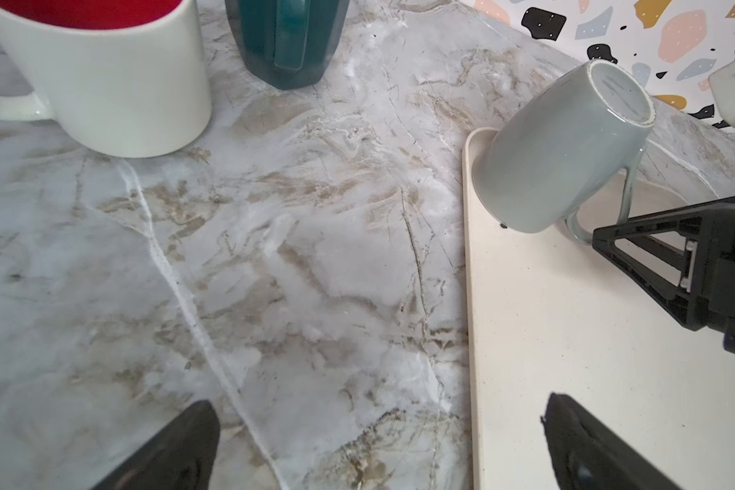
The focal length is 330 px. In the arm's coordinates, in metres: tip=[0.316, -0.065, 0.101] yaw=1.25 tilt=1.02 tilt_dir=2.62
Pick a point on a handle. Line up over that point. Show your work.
Handle: at (292, 3)
Where the gripper would land: (328, 421)
Error right in the image: about -0.048 m
Error up in the image: about 0.161 m
Image right, in the arm's axes = (cos(yaw), sin(yaw)) = (cos(1.25), sin(1.25)) = (0.315, 0.949)
Image up, in the arm's axes = (-sin(yaw), cos(yaw)) = (-0.949, 0.315)
Move = error right * image right + error up * image up = -0.048 * (0.315, 0.949) + 0.161 * (-0.949, 0.315) = (-0.168, 0.005) m
New position = tip + move = (0.316, -0.065) + (-0.168, 0.005) = (0.148, -0.060) m
Distance to move = sqrt((-0.168)^2 + 0.005^2) = 0.168 m
Lined up before the move (within 0.02 m)? 0.168 >= 0.02, so no
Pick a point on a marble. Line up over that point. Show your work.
Marble: at (247, 271)
Where the gripper would land: (328, 421)
Error right in the image: about -0.053 m
Error up in the image: about 0.070 m
Image right, in the arm's axes = (cos(yaw), sin(yaw)) = (cos(1.25), sin(1.25)) = (0.315, 0.949)
Image up, in the arm's axes = (-sin(yaw), cos(yaw)) = (-0.949, 0.315)
Move = error right * image right + error up * image up = -0.053 * (0.315, 0.949) + 0.070 * (-0.949, 0.315) = (-0.083, -0.028) m
New position = tip + move = (0.316, -0.065) + (-0.083, -0.028) = (0.233, -0.093) m
Distance to move = sqrt((-0.083)^2 + (-0.028)^2) = 0.088 m
Lined up before the move (within 0.02 m)? 0.088 >= 0.02, so no
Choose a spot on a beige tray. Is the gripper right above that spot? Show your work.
Beige tray: at (568, 331)
Where the gripper would land: (328, 421)
Error right in the image: about 0.168 m
Error up in the image: about 0.054 m
Image right, in the arm's axes = (cos(yaw), sin(yaw)) = (cos(1.25), sin(1.25)) = (0.315, 0.949)
Image up, in the arm's axes = (-sin(yaw), cos(yaw)) = (-0.949, 0.315)
Move = error right * image right + error up * image up = 0.168 * (0.315, 0.949) + 0.054 * (-0.949, 0.315) = (0.002, 0.176) m
New position = tip + move = (0.316, -0.065) + (0.002, 0.176) = (0.318, 0.111) m
Distance to move = sqrt(0.002^2 + 0.176^2) = 0.176 m
Lined up (within 0.02 m)? 0.176 >= 0.02, so no
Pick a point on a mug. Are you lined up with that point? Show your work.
Mug: at (574, 136)
Where the gripper would land: (328, 421)
Error right in the image: about 0.120 m
Error up in the image: about 0.138 m
Image right, in the arm's axes = (cos(yaw), sin(yaw)) = (cos(1.25), sin(1.25)) = (0.315, 0.949)
Image up, in the arm's axes = (-sin(yaw), cos(yaw)) = (-0.949, 0.315)
Move = error right * image right + error up * image up = 0.120 * (0.315, 0.949) + 0.138 * (-0.949, 0.315) = (-0.093, 0.157) m
New position = tip + move = (0.316, -0.065) + (-0.093, 0.157) = (0.223, 0.092) m
Distance to move = sqrt((-0.093)^2 + 0.157^2) = 0.182 m
Lined up (within 0.02 m)? 0.182 >= 0.02, so no
